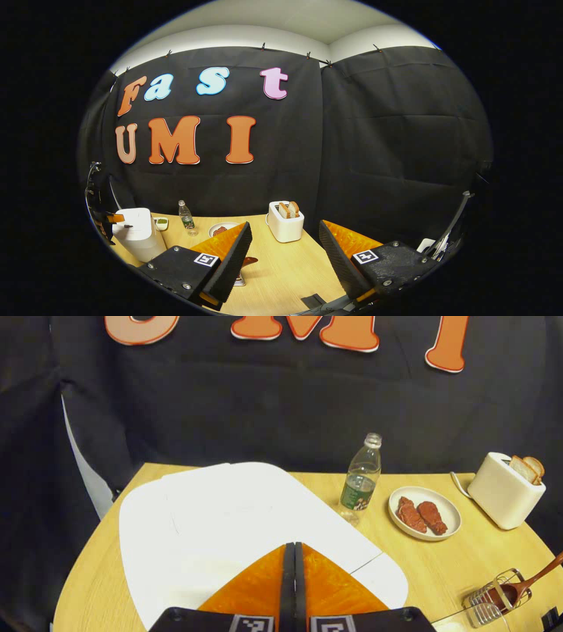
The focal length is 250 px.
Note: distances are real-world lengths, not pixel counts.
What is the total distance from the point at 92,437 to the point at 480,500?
1.270m

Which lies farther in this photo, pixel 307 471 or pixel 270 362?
pixel 307 471

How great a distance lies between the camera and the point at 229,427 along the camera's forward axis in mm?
621

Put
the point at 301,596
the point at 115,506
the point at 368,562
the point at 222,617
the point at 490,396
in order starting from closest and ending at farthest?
1. the point at 222,617
2. the point at 301,596
3. the point at 368,562
4. the point at 115,506
5. the point at 490,396

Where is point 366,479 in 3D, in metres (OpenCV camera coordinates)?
(0.153, 0.013, 0.422)

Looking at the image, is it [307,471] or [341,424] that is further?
[307,471]

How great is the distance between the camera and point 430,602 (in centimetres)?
31.0

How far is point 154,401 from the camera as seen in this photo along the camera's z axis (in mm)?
584

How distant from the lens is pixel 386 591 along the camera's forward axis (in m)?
0.163

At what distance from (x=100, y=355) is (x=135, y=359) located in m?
0.169

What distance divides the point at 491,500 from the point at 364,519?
1.268 ft

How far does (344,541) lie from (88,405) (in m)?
0.876

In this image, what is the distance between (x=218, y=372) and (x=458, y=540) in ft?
2.399

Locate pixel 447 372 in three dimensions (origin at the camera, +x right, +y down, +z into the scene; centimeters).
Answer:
(47.1, -31.0, 50.5)

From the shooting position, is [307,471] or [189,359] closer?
[189,359]

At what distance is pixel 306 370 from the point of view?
520 mm

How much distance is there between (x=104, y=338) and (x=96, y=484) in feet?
2.052

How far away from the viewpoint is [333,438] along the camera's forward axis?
0.641 meters

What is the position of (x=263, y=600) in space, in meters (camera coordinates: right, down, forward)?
(-0.007, 0.061, 0.089)

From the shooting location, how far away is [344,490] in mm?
454

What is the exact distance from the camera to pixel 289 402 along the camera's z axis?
573mm

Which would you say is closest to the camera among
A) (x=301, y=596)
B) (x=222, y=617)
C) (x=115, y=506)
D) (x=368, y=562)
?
(x=222, y=617)

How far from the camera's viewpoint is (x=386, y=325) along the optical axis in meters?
0.439
